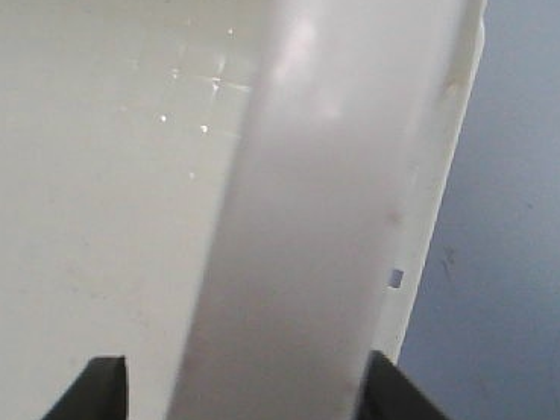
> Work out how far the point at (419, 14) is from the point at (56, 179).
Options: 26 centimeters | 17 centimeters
26 centimeters
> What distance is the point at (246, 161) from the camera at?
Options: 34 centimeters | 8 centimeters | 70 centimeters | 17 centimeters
8 centimeters
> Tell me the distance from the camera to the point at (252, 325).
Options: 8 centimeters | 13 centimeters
8 centimeters
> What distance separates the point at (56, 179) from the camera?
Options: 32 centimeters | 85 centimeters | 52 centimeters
32 centimeters
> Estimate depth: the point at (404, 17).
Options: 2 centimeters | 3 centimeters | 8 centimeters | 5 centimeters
8 centimeters
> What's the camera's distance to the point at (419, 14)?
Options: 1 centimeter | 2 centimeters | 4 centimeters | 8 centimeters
8 centimeters
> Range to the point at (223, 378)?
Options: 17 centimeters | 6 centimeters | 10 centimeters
10 centimeters
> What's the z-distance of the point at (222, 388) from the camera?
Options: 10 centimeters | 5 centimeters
10 centimeters
